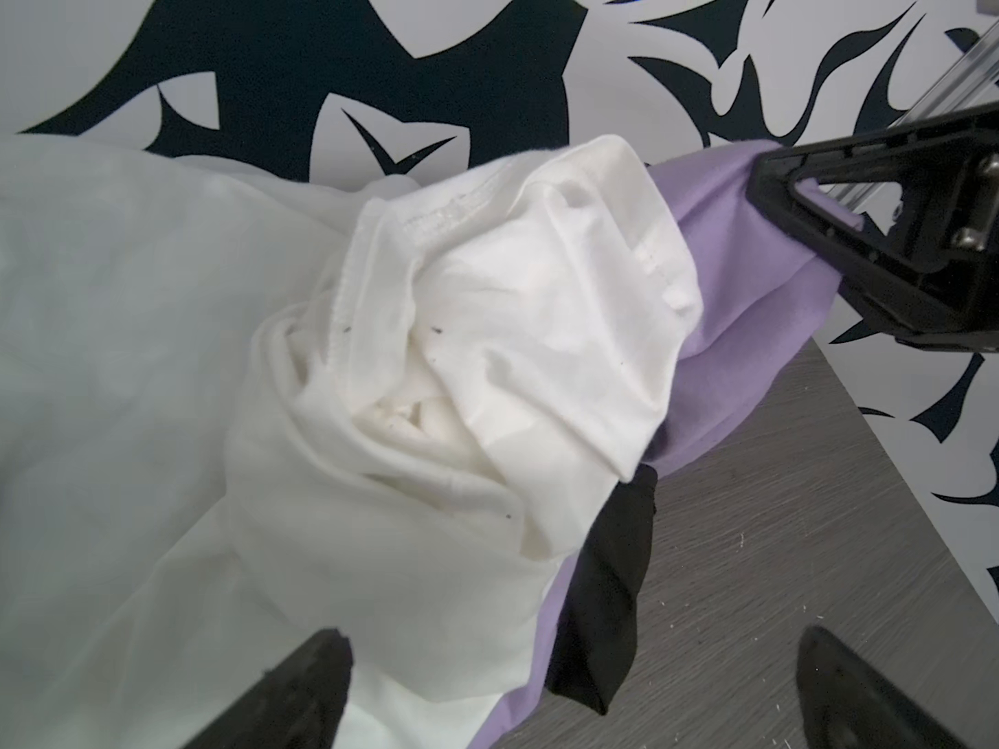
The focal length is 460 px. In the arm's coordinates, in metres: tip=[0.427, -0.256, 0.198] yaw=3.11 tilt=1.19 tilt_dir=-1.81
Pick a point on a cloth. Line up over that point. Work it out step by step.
Cloth: pixel (767, 284)
Spot straight below the gripper: (387, 734)
Gap right in the image ≈ 0.070 m
Gap up in the image ≈ 0.117 m
Image right, in the arm's axes = (cos(yaw), sin(yaw)) = (cos(3.11), sin(3.11)) = (-1.000, 0.032)
Image up, in the arm's axes = (-sin(yaw), cos(yaw)) = (-0.032, -1.000)
Move = gap right · image right + gap up · image up = 0.070 · (-1.000, 0.032) + 0.117 · (-0.032, -1.000) = (-0.074, -0.115) m
New position = tip + move = (0.427, -0.256) + (-0.074, -0.115) = (0.353, -0.371) m
Length of the move = √((-0.074)² + (-0.115)²) = 0.137 m
Lined up before the move (within 0.02 m)? 0.137 ≥ 0.02, so no
